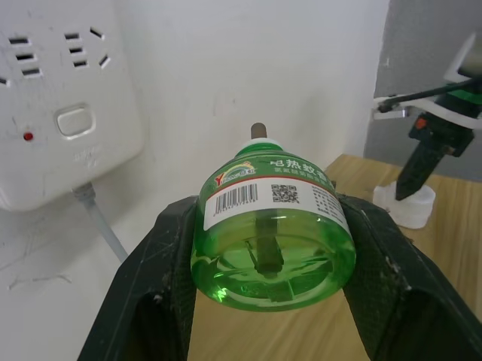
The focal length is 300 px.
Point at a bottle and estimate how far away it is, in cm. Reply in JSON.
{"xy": [273, 248], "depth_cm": 7.0}
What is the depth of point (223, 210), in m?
0.072
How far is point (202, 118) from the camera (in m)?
0.271
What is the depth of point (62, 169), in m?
0.143
